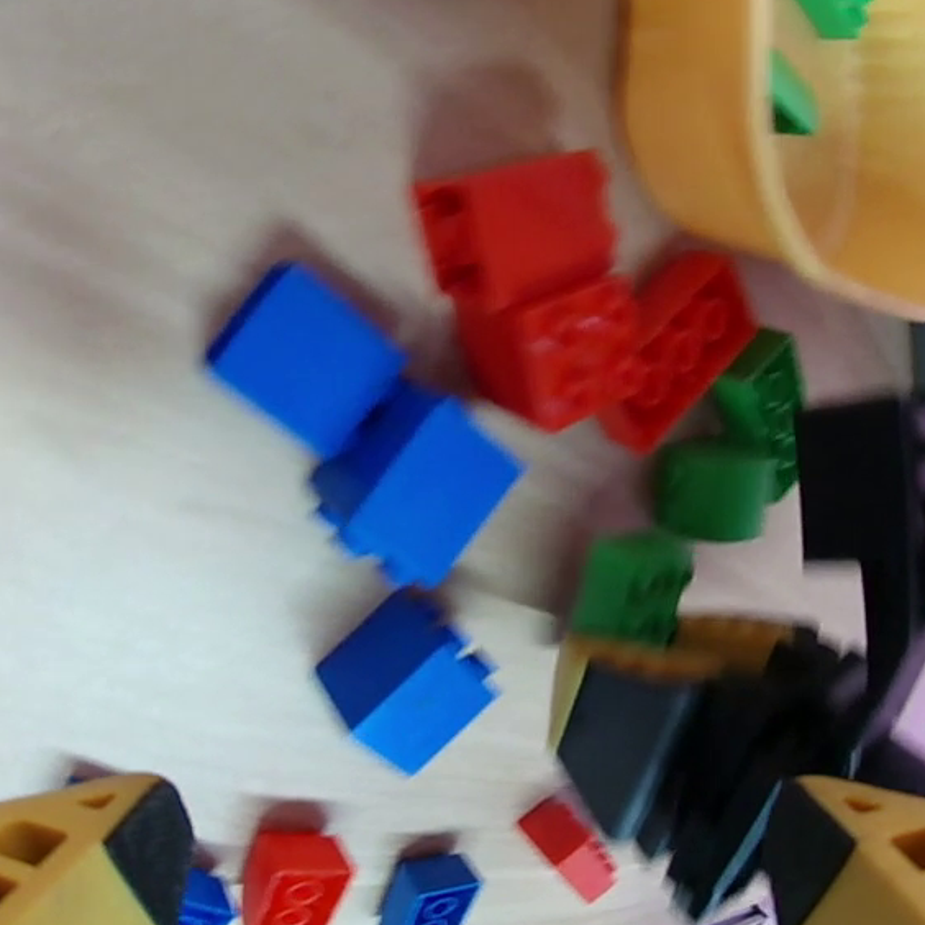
Which side of the image centre is crowded by the glossy blue plastic brick at (296, 351), right or left? -> left
Splitting the image with a vertical line between the green brick at (638, 573) and the glossy blue plastic brick at (296, 351), is the glossy blue plastic brick at (296, 351) in the right or left part? -> left
In a left-right flipped copy of this picture, which side would the green brick at (638, 573) be on relative to the blue lego at (405, 686), right or left? -> left
If a gradient fades the image to black at its top edge, which of the glossy blue plastic brick at (296, 351) or the green brick at (638, 573) would be dimmed more? -> the glossy blue plastic brick
